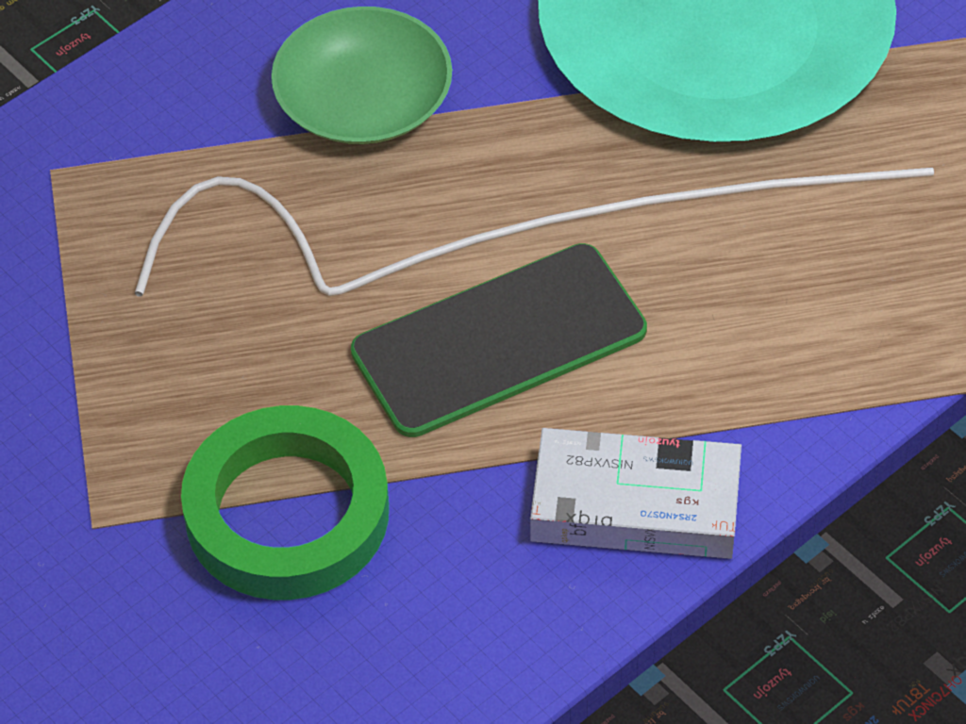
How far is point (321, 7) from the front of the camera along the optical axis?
187.5 cm

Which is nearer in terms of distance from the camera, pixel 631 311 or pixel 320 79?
pixel 631 311

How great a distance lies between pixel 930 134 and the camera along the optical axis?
180.2 centimetres

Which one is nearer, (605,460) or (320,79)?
(605,460)

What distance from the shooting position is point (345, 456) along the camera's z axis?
5.380ft

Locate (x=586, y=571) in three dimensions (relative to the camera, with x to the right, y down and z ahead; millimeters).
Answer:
(56, 115, 1623)

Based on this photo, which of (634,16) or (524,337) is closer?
(524,337)

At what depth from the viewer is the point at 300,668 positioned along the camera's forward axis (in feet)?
5.217

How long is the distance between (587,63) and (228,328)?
28.4 centimetres

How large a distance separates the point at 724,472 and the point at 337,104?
14.34 inches

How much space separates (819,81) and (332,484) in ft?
1.333

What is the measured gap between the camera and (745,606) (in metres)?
2.566

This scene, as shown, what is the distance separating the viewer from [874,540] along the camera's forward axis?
2604 millimetres

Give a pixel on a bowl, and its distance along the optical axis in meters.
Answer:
[361, 74], 1.833 meters

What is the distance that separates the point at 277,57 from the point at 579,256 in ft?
0.766

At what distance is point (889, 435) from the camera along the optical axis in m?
1.673

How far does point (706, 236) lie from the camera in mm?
1758

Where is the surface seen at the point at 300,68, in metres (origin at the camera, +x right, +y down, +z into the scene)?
(-0.112, -0.181, 1.828)
